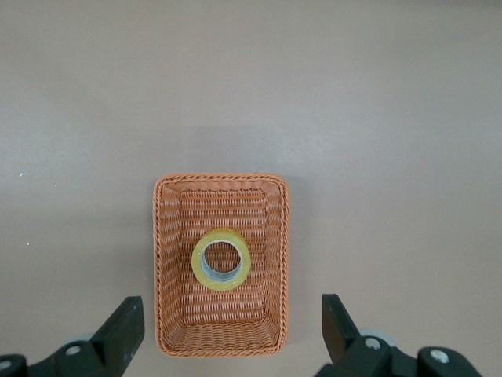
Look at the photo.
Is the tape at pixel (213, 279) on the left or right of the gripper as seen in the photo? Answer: left
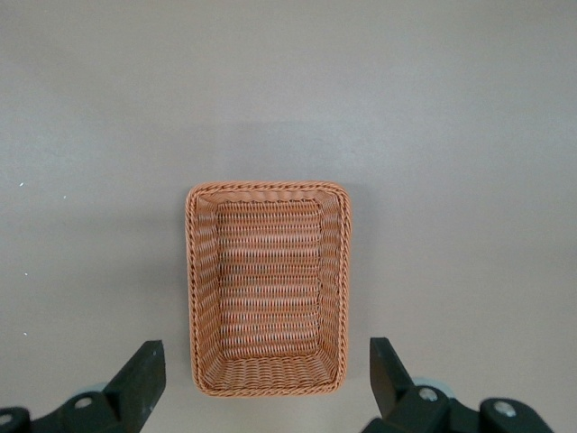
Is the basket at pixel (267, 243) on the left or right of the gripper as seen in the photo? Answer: left
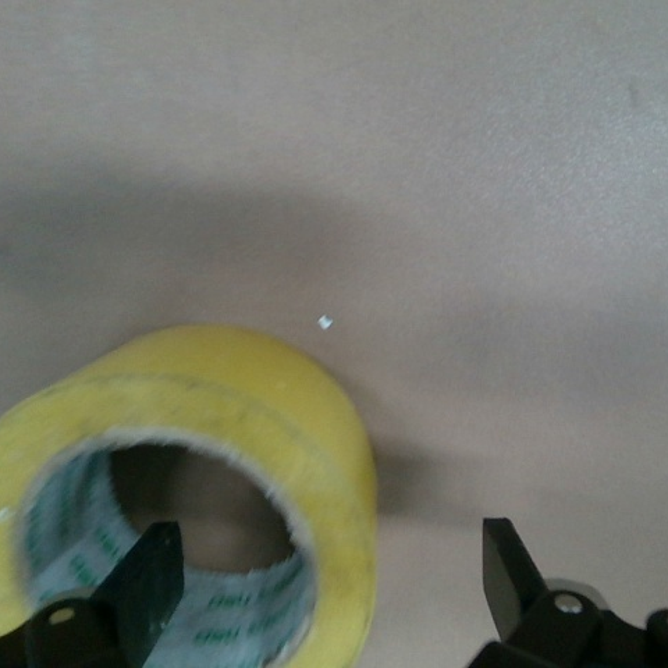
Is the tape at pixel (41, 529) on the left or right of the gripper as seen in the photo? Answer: left
